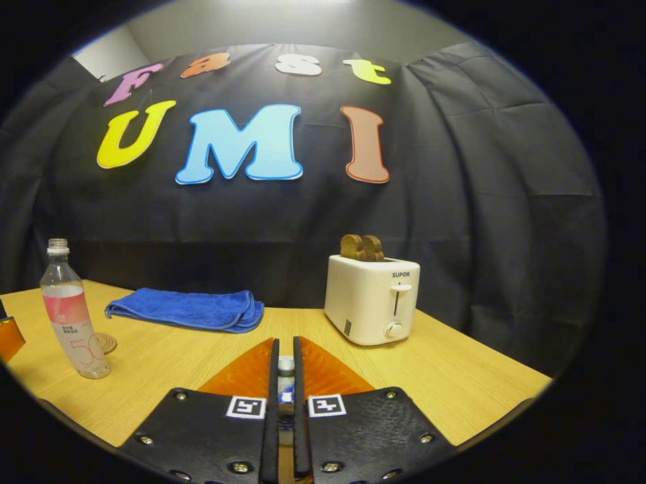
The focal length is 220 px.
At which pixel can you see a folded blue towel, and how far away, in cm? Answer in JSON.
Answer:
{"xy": [188, 309], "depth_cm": 37.8}

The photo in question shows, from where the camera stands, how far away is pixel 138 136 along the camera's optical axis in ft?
1.379

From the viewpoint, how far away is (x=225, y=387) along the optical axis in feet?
0.230

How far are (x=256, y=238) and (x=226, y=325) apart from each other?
25.6 cm

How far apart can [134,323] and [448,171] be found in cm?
99.1

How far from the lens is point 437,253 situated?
0.610 m

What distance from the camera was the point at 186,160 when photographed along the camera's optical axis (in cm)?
46.9

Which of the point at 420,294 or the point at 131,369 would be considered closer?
the point at 131,369

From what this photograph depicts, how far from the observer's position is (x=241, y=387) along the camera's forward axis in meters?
0.073

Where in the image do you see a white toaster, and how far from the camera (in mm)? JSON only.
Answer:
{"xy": [371, 302], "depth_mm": 332}

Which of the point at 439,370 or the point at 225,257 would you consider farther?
the point at 225,257

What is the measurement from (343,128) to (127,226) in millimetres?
739

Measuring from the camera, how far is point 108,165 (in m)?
0.386

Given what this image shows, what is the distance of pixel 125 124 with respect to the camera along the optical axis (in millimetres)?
399

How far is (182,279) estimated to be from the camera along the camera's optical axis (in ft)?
1.591

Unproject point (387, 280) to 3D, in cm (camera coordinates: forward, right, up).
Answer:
(33.0, 10.4, -6.8)

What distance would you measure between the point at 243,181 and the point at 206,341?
17.16 inches

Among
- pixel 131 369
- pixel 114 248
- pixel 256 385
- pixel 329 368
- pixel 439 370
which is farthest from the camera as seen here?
pixel 114 248

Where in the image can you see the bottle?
[70,316]

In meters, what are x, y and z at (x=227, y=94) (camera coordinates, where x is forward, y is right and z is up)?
(0.506, -0.285, 0.568)
